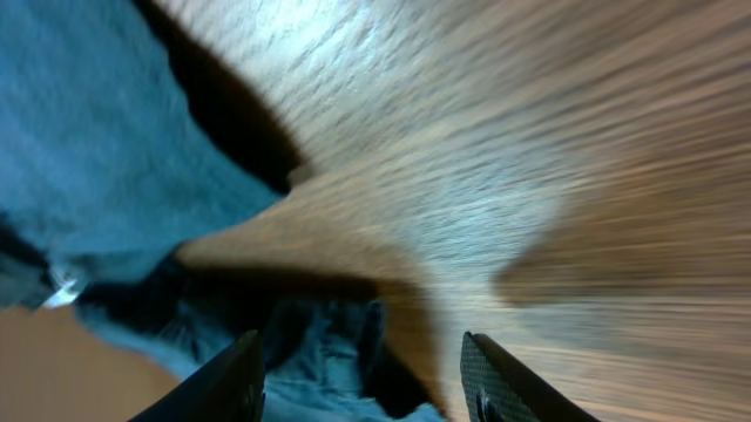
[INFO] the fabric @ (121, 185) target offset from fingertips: left 0.092 m, up 0.022 m, forward 0.057 m
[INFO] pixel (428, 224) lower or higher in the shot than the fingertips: higher
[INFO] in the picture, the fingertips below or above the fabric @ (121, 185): below
